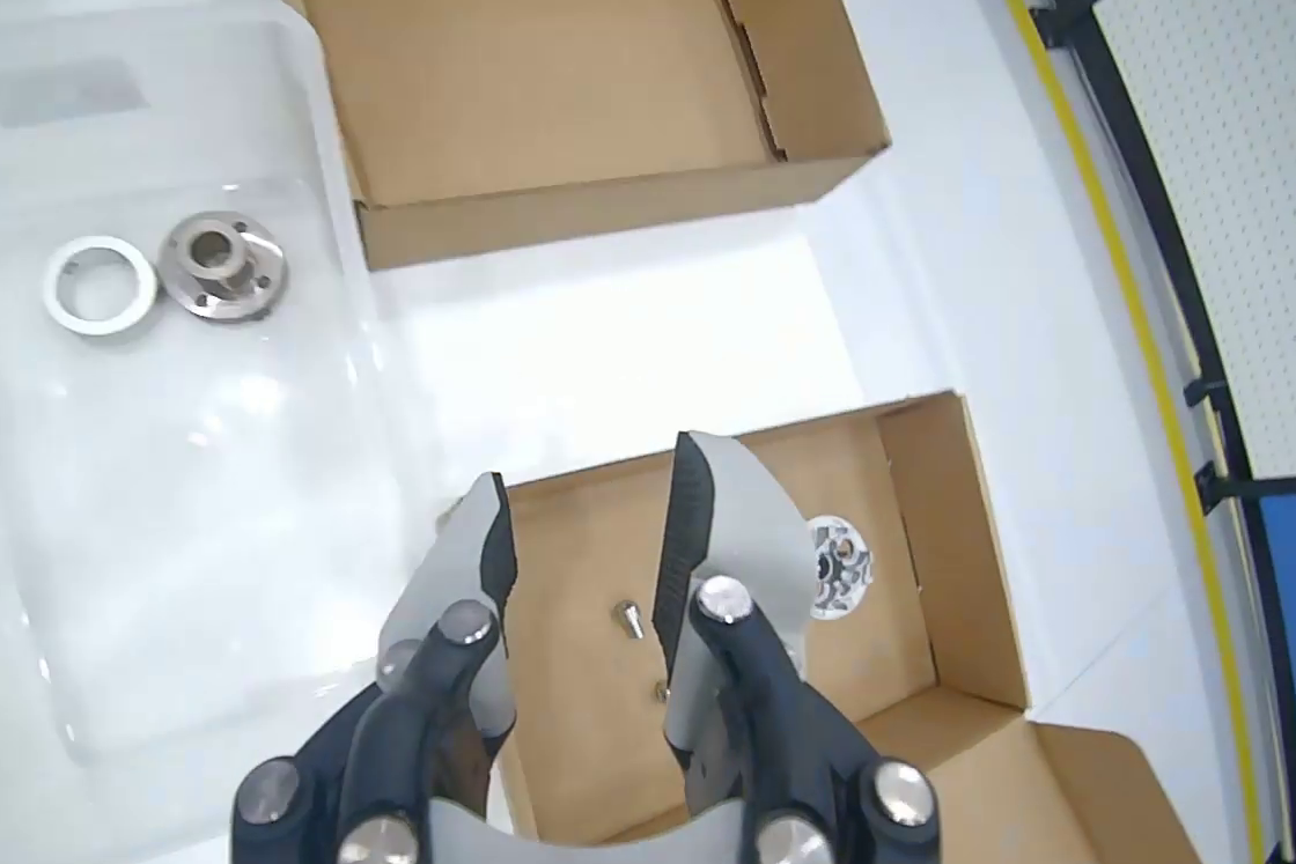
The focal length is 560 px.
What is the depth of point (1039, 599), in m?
1.295
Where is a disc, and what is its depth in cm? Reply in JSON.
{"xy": [841, 566], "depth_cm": 31.3}
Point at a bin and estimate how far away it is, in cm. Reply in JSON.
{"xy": [177, 560], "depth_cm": 26.0}
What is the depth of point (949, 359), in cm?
126.5
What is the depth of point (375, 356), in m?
0.298
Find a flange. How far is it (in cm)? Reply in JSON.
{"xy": [223, 264], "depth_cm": 26.6}
